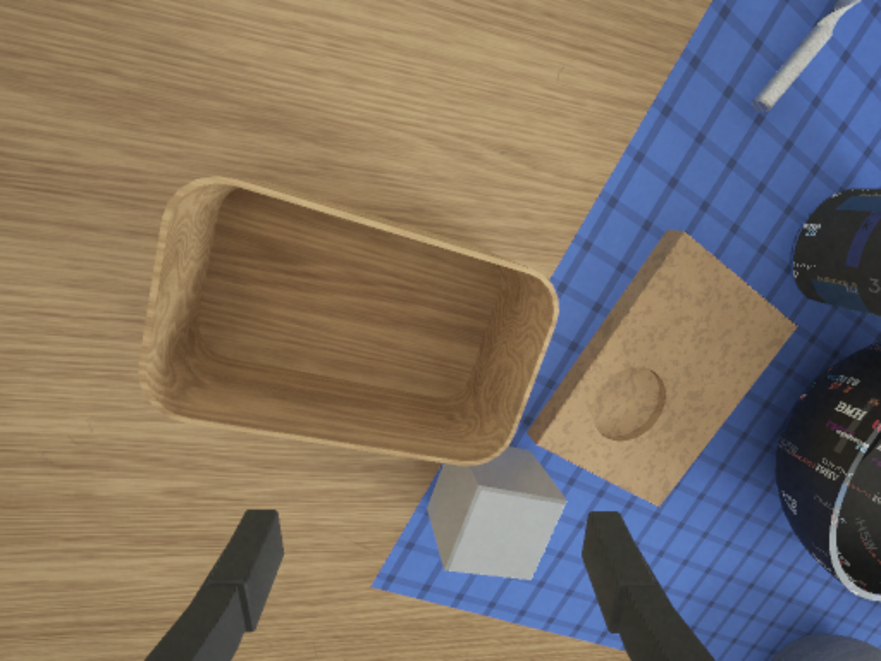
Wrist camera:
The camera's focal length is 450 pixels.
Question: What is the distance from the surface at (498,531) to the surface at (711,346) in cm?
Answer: 12.7 cm.

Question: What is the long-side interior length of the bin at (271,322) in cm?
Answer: 10.8 cm.

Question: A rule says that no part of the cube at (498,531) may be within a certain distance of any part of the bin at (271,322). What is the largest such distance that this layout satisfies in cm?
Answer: 1.8 cm.

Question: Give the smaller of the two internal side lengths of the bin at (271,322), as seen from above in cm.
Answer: 6.5 cm.

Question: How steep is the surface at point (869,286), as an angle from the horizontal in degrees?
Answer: 90 degrees.

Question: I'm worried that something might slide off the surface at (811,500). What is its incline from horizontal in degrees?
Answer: 84 degrees.

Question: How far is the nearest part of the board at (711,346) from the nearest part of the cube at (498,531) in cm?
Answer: 0.7 cm.

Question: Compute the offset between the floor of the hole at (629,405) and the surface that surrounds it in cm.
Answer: 0.5 cm.

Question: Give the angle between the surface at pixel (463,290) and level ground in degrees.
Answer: 0 degrees.

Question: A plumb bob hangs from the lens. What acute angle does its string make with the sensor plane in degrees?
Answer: 69 degrees.

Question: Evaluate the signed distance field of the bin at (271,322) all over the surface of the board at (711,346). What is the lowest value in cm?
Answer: 3.9 cm.

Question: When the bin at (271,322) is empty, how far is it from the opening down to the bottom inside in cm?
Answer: 4.9 cm.

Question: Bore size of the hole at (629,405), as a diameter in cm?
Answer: 3.7 cm.

